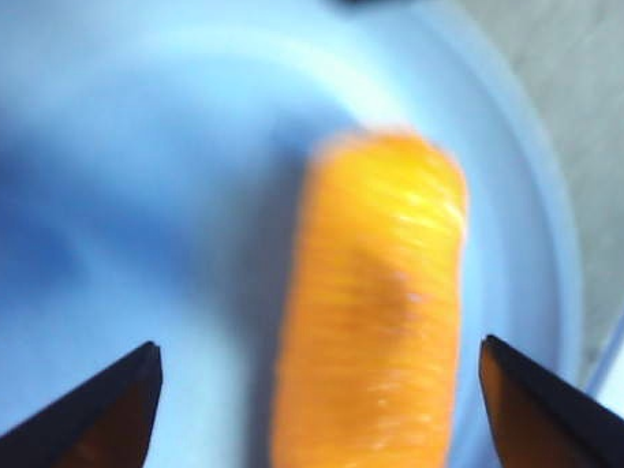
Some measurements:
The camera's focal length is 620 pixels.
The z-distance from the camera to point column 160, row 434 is 25 cm.
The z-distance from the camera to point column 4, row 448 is 8 cm.
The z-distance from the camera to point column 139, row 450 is 11 cm.
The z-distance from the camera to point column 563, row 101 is 36 cm.
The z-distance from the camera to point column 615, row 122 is 37 cm.
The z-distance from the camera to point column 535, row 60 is 36 cm.
